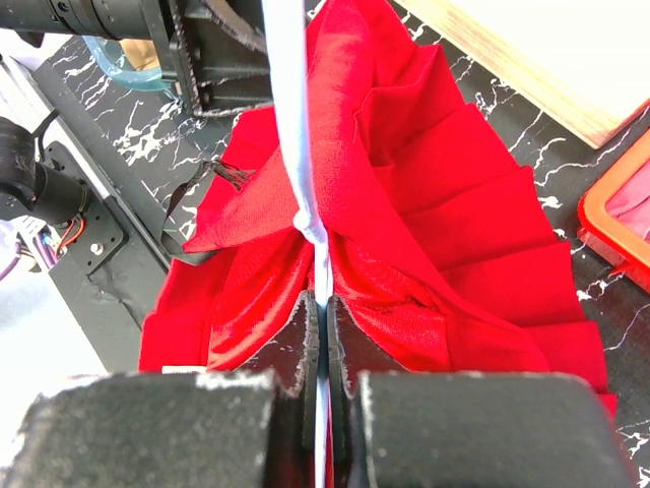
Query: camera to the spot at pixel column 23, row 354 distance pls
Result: 18.8 in
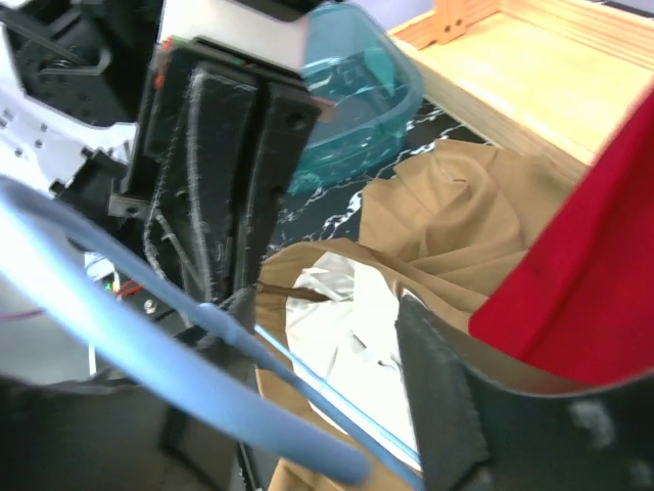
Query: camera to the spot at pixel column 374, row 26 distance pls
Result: 22.9 in
